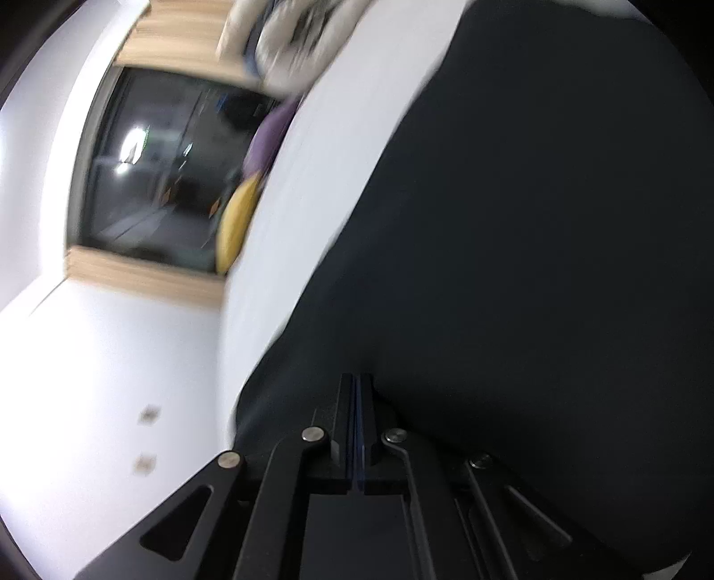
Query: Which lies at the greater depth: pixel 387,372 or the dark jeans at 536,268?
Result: pixel 387,372
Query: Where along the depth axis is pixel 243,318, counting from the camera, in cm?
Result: 55
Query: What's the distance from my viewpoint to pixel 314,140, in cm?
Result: 42
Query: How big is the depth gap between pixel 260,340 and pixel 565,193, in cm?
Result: 30
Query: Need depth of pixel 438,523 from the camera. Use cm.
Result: 4
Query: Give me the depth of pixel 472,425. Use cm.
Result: 9
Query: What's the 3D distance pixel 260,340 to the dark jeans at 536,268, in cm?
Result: 36
